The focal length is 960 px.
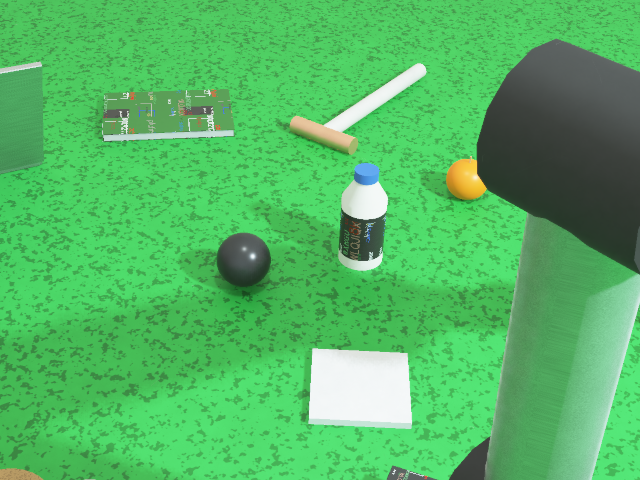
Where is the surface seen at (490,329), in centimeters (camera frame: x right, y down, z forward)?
(20.2, 10.6, 113.3)

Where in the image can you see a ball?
(243, 259)

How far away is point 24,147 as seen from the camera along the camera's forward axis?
134.0cm

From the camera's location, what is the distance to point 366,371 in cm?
105.4

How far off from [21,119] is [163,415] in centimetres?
50.8

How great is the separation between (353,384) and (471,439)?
0.14 metres

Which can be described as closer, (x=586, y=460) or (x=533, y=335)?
(x=533, y=335)

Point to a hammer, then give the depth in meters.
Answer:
(354, 114), 1.506 meters

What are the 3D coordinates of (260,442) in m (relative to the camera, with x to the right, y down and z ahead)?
(-0.061, 0.206, 0.976)

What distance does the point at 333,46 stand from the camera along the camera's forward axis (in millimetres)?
1761

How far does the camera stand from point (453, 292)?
3.894 feet

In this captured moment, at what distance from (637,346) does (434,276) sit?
10.10 inches

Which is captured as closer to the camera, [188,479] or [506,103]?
[506,103]

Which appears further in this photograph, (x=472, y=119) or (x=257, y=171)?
(x=472, y=119)

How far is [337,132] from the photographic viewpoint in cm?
144.8

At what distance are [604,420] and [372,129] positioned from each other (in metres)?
0.93

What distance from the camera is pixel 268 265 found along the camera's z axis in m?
1.16

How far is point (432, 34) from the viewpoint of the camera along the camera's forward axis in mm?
1823

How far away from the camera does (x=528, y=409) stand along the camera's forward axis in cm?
62.1
